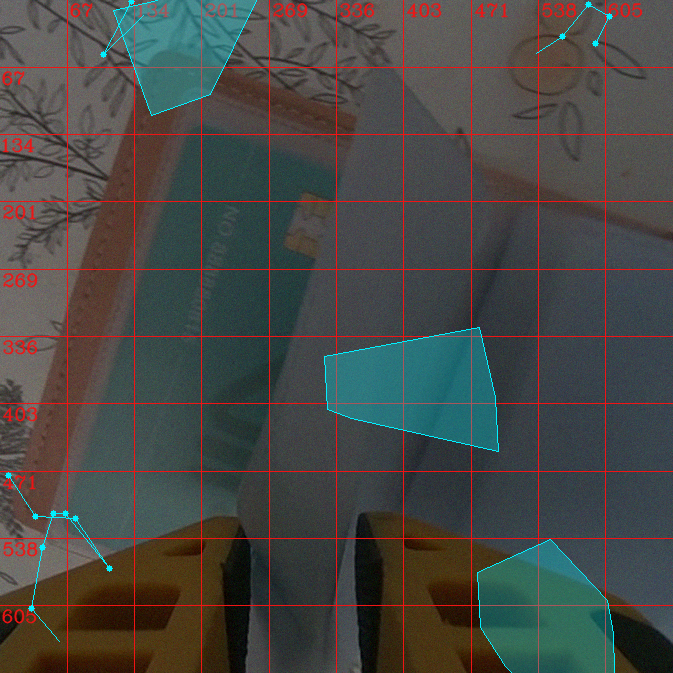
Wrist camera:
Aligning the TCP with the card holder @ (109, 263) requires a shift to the left.
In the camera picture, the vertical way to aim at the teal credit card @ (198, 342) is up.
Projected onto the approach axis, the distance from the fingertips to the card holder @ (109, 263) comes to 5.1 centimeters.
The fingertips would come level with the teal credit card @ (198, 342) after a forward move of 4.2 centimeters.
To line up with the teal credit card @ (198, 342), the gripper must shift left.
